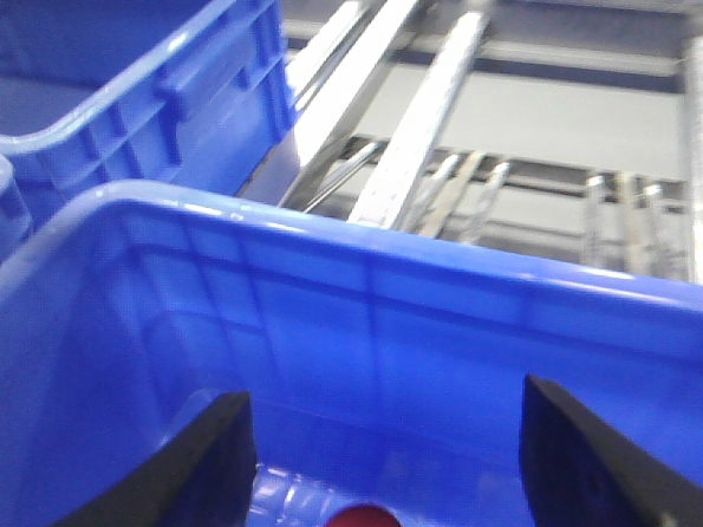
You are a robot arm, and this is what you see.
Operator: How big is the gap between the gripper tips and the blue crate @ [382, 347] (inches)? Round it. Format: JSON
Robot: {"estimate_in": 7}
